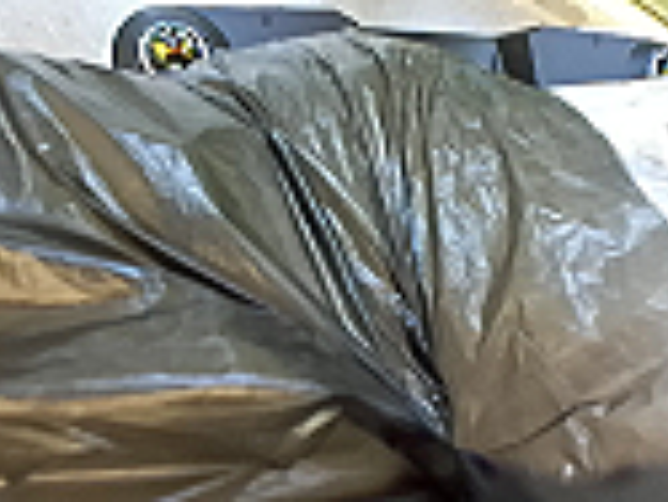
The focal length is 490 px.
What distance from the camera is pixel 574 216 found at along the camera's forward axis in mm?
140

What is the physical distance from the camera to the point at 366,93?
5.93 inches

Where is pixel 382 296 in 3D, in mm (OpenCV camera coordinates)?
(12, 12, 122)

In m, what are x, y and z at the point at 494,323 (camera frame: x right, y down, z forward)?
(0.041, 0.018, 0.120)

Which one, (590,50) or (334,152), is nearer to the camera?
(334,152)

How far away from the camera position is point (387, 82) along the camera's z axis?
154 mm

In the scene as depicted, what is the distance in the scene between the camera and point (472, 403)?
0.116 metres

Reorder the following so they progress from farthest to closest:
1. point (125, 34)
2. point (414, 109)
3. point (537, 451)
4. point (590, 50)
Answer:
point (590, 50), point (125, 34), point (414, 109), point (537, 451)

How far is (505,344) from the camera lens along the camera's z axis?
0.391 feet

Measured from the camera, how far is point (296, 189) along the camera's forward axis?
13.2 centimetres

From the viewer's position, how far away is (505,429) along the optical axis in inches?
4.48

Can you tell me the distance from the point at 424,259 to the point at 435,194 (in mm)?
20

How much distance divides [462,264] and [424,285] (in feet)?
0.038

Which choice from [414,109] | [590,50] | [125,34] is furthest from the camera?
[590,50]

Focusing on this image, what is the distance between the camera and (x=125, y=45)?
387 mm

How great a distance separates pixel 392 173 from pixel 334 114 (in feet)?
0.087

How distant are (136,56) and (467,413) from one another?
0.376 meters

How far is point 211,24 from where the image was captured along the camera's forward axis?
0.409 m

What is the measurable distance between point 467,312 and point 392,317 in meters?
0.019

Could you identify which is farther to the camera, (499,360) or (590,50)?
(590,50)

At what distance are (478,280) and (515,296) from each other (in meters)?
0.010

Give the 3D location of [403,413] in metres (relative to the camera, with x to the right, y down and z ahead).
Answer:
(0.016, 0.038, 0.113)
